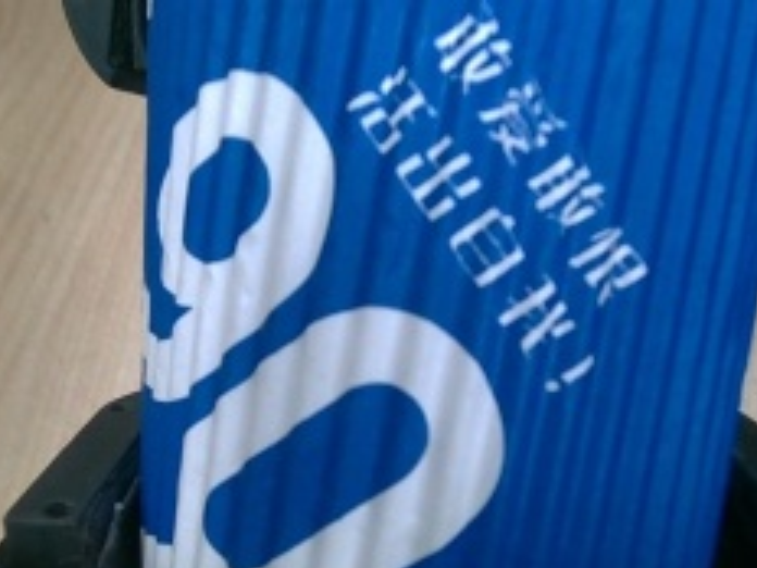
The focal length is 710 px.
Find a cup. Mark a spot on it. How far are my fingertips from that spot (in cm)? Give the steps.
Where the fingertips would meet: at (394, 438), depth ≈ 11.4 cm
Cup: at (464, 181), depth ≈ 5.2 cm
Forward = object depth − fingertip depth = 5.2 − 11.4 = -6.2 cm
Right of the fingertips ≈ 0.0 cm
Down from the fingertips ≈ -2.3 cm
Total distance = √(forward² + right² + down²) = √((-6.2)² + 0.0² + (-2.3)²) = 6.6 cm
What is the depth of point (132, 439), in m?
0.083
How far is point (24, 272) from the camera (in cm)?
16.8
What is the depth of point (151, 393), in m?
0.066
